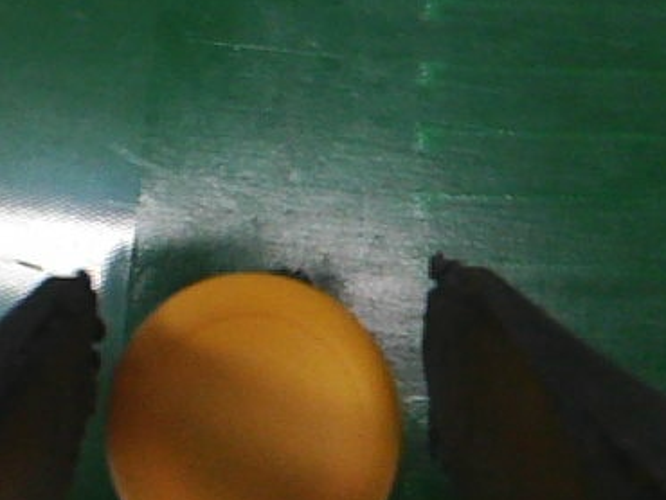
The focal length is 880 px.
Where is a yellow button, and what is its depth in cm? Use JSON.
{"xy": [254, 427], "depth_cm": 13.3}
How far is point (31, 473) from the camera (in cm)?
9.6
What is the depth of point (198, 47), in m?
0.20
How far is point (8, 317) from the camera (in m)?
0.10
